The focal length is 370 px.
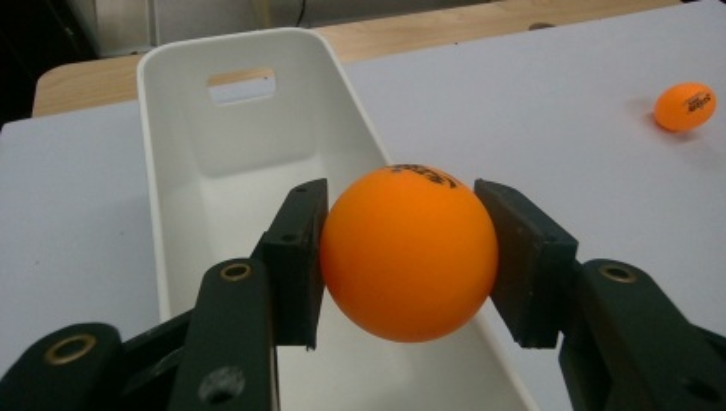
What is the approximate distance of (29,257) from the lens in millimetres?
226

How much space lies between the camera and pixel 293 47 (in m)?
0.221

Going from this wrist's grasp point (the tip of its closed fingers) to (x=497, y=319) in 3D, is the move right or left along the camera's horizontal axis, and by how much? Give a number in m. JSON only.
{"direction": "right", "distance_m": 0.071}

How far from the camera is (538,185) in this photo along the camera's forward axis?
0.935 ft

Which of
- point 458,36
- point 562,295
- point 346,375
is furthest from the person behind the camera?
point 458,36

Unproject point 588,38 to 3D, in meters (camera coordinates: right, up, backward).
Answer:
(0.254, 0.188, -0.415)

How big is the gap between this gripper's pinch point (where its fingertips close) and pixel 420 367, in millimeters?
115

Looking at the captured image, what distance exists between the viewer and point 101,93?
0.349 m

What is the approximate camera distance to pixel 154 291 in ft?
0.718

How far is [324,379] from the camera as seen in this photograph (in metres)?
0.198

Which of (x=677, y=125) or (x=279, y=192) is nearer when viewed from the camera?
(x=279, y=192)

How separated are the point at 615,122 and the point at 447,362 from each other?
296 mm

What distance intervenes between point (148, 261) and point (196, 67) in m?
0.121

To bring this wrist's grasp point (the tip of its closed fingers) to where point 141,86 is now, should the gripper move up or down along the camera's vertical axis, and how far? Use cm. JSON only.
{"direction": "up", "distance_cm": 6.0}

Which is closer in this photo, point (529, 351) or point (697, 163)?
point (529, 351)

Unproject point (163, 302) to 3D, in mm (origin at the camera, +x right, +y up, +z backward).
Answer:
(-64, -31, -118)

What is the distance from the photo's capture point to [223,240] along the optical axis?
0.238 m

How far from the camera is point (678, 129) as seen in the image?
0.319m

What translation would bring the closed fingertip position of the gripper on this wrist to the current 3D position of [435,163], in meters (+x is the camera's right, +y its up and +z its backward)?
(0.047, 0.035, -0.182)

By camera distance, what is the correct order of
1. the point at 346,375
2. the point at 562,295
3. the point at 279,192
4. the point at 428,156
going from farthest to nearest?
the point at 428,156, the point at 279,192, the point at 346,375, the point at 562,295

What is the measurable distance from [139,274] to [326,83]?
0.162 m

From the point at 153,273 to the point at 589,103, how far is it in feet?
1.270

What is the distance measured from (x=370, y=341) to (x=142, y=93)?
6.82 inches

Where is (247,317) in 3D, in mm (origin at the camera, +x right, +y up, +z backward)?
(-19, -18, -60)

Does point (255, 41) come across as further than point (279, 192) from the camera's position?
No

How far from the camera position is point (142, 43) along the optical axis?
155.3 centimetres

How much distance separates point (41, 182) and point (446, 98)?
32.3cm
